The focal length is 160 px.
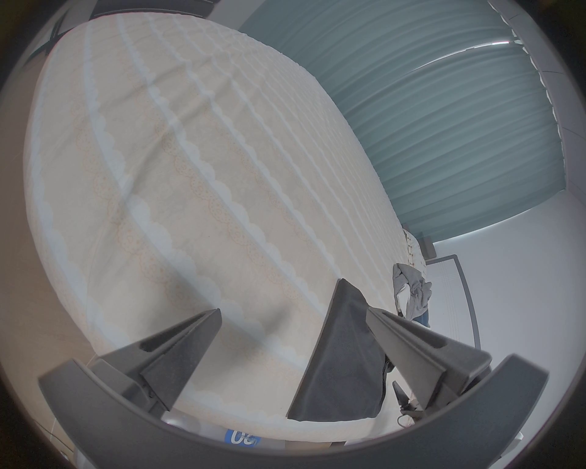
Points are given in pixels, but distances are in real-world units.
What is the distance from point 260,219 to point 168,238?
9.8 cm

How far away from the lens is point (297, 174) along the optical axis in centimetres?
26.2

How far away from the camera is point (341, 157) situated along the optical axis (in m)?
0.49

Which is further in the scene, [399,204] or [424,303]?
[399,204]

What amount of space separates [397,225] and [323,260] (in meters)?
1.12

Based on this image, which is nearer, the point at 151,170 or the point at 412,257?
the point at 151,170

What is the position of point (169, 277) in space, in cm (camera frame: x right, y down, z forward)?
(-9.1, 3.2, 9.8)

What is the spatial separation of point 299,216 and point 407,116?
156.6 centimetres

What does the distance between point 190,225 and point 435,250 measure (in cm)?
210.5

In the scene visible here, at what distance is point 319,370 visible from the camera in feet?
0.51

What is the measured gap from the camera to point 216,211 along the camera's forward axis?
143mm

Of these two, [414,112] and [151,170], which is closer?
[151,170]

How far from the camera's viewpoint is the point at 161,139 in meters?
0.11

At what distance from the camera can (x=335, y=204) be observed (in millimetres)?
332

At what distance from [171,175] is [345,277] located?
29.2cm

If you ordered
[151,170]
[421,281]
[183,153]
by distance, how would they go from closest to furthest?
[151,170] < [183,153] < [421,281]

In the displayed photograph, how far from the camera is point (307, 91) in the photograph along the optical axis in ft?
1.75

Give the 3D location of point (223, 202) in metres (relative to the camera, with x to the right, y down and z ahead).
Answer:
(-0.068, -0.032, 0.151)

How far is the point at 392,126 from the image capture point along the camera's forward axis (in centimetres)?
107.7

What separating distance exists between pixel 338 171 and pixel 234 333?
0.44 m

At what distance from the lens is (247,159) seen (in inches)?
7.50

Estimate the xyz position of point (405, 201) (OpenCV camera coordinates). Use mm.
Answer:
(1160, -335, 1396)

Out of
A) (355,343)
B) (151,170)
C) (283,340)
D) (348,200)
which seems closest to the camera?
(151,170)
